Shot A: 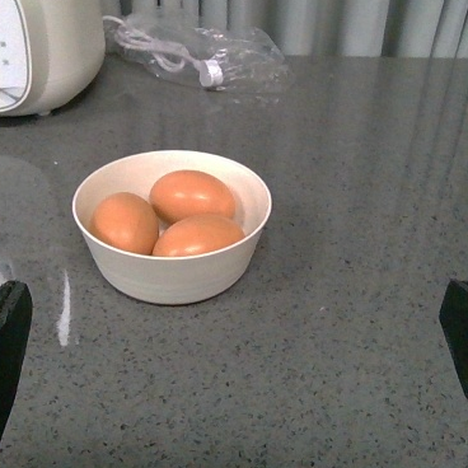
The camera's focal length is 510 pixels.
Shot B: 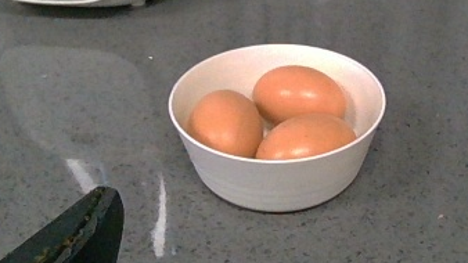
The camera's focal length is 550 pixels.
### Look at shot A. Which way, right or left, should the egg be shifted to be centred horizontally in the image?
right

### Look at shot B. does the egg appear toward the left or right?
right

